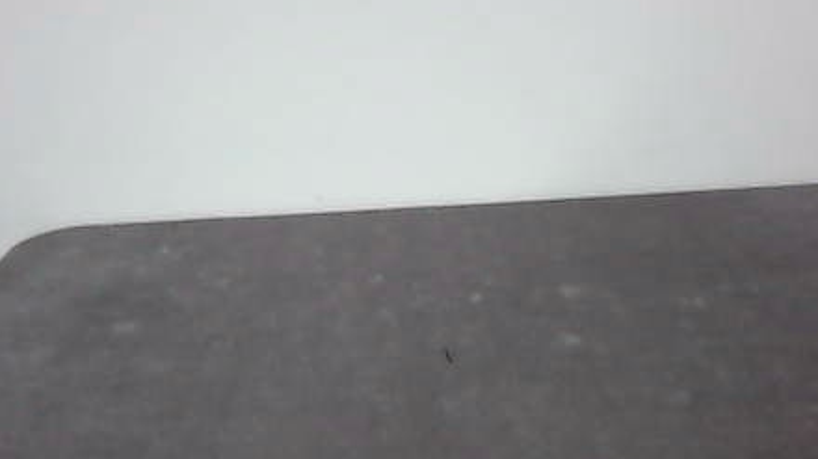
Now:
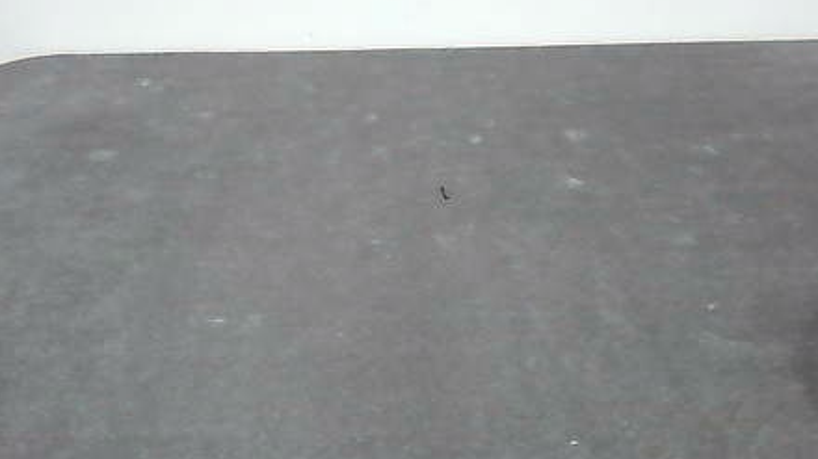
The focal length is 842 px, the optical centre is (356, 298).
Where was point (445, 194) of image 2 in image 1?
[449, 356]
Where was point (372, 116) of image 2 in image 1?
[378, 277]
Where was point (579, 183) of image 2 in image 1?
[576, 341]
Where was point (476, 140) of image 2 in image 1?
[477, 299]
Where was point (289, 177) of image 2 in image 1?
[301, 344]
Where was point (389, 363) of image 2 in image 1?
out of view
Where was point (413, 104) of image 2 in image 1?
[416, 265]
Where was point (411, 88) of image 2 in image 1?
[414, 247]
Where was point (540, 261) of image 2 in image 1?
[542, 424]
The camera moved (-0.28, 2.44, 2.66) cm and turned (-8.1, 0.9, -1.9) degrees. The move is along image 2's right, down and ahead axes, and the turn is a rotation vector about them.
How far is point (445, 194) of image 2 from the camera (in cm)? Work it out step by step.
In image 1: (449, 356)
Lens distortion: small
Without the rotation = (449, 356) rotated by (8.1, -0.9, 1.9) degrees = (436, 240)
Disparity in y = 240 - 194 = 46 px
Pixels from centre = 240 - 298 = -58 px
Depth = (focal length * move down - pixels from centre * move ahead) / disparity = (842 * 2.44 - (-58) * 2.66) / 46 = (2054.48 - (-154.28)) / 46 = 2208.76 / 46 = 48.0 cm
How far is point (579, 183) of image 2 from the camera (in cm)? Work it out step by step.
In image 1: (576, 341)
Lens distortion: small
Without the rotation = (576, 341) rotated by (8.1, -0.9, 1.9) degrees = (563, 229)
Disparity in y = 229 - 183 = 46 px
Pixels from centre = 229 - 298 = -69 px
Depth = (focal length * move down - pixels from centre * move ahead) / disparity = (842 * 2.44 - (-69) * 2.66) / 46 = (2054.48 - (-183.54)) / 46 = 2238.02 / 46 = 48.7 cm
